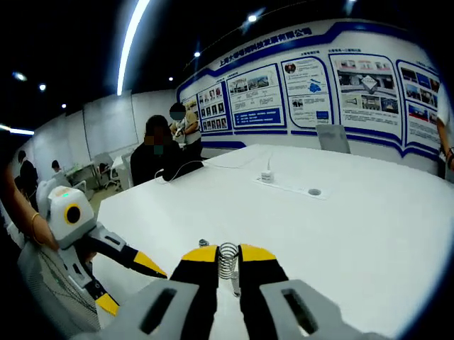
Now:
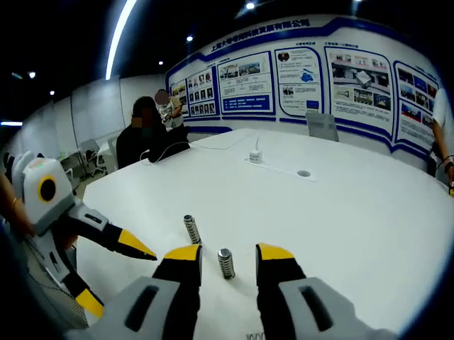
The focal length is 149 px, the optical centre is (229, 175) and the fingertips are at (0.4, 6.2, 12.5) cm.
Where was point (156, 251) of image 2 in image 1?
[167, 271]
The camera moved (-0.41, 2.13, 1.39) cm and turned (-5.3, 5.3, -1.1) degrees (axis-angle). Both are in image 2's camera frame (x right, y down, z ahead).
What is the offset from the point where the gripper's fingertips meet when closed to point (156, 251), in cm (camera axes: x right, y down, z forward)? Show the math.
Match in image 1: (167, 271)
Lens distortion: too large to triangulate
Depth ≈ 20.2 cm
Right of the camera ≈ -12.1 cm
Down from the camera ≈ 12.7 cm
Offset = (right, down, depth) − fingertips = (-12.1, 12.7, 20.2) − (0.4, 6.2, 12.5) = (-12.5, 6.5, 7.7) cm
Between the fingers? no
